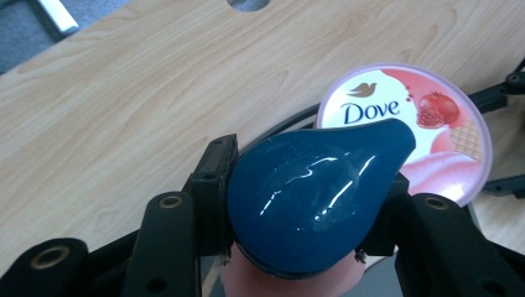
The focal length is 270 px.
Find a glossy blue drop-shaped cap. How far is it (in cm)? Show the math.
Pixel: (312, 178)
Edge pixels: (228, 212), (385, 193)
Span in pixels = √((385 - 228)² + (212 - 193)²) = 158 px
Physical span ≈ 4.6 cm
Distance from the camera = focal length × physical span / span in pixels = 270 × 4.6 / 158 = 7.9 cm
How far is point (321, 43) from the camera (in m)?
0.268
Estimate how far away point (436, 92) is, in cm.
16.2
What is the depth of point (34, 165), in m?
0.227
